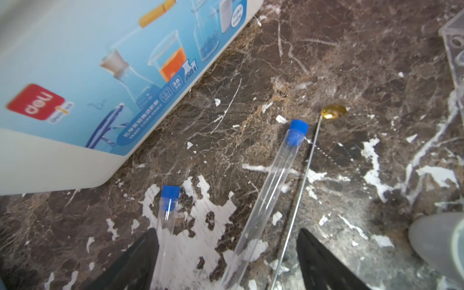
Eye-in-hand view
If the gripper was sweeping leftward in the camera view to line up with the long blue-capped test tube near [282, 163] and stopped now, which describes its error, stopped short or overshot?
a. stopped short b. overshot
Answer: b
Is the gripper's right side, from the camera's view, the side facing the long blue-capped test tube?
a. yes b. no
Answer: a
